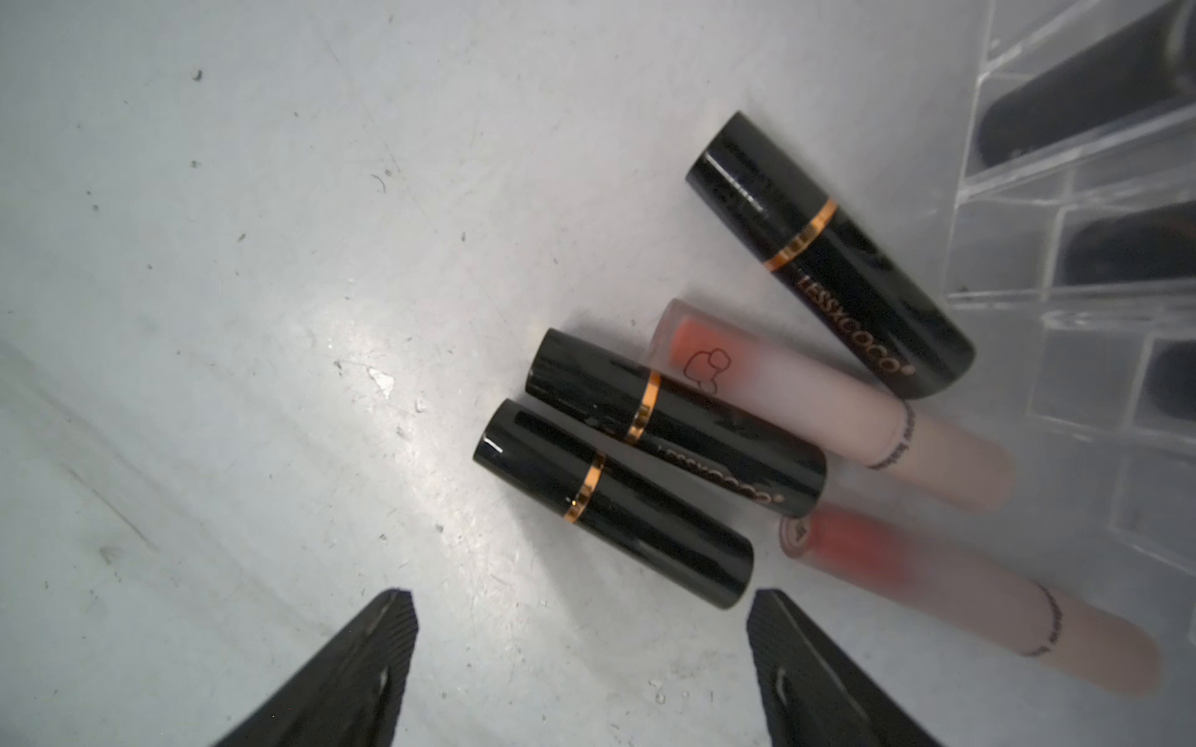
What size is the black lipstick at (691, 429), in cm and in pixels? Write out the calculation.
Physical size ≈ 7.9 cm
Edge pixels: (534, 358), (821, 489)
Size in the image = √((821 - 534)² + (489 - 358)²) = 315 px
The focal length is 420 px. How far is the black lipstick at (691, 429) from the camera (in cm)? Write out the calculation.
Distance from the camera = focal length · physical size / size in the image = 420 · 7.9 / 315 = 10.5 cm
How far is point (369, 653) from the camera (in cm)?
7.6
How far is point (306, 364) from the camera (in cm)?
13.0
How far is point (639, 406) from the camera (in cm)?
10.5
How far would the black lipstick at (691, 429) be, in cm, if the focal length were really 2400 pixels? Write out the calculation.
Distance from the camera = focal length · physical size / size in the image = 2400 · 7.9 / 315 = 60.2 cm
